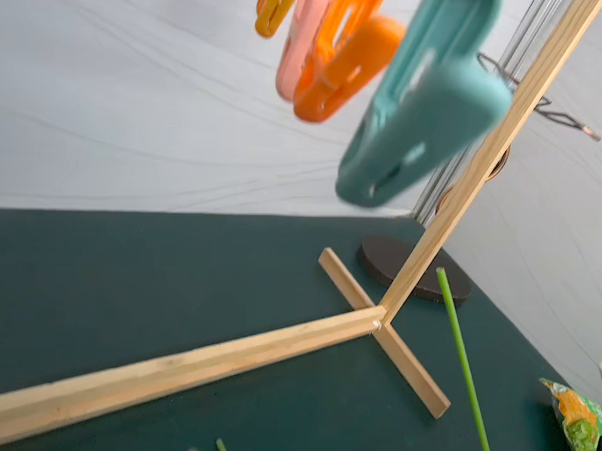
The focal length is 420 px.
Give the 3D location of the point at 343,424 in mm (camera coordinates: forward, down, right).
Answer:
(425, 193, 46)

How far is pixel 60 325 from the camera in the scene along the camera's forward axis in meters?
0.42

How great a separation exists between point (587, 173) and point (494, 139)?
0.36 m

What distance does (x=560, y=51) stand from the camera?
0.37 m

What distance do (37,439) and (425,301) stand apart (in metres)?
0.50

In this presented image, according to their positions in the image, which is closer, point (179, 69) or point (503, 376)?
point (179, 69)

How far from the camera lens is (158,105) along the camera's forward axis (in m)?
0.54

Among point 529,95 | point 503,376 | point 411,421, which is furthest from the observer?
point 503,376

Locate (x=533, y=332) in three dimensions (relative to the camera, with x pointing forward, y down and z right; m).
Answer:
(0.717, 0.191, 0.441)

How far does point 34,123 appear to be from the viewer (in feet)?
1.62

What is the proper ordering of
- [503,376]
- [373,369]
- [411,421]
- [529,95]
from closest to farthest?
[529,95] → [411,421] → [373,369] → [503,376]

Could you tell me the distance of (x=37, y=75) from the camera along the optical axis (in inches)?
18.58

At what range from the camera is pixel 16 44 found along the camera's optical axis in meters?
0.45

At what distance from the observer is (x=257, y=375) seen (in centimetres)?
43.9

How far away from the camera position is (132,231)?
548 millimetres

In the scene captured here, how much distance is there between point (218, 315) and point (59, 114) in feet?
0.82

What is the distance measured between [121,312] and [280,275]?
194mm

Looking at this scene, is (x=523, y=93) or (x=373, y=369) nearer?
(x=523, y=93)

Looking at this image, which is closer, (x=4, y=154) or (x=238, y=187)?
(x=4, y=154)

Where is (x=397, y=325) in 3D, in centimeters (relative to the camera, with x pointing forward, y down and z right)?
(58.1, 13.4, 13.9)

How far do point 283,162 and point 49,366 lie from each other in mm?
388

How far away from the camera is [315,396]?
0.44m

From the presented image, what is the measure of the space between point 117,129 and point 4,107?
9.5 cm
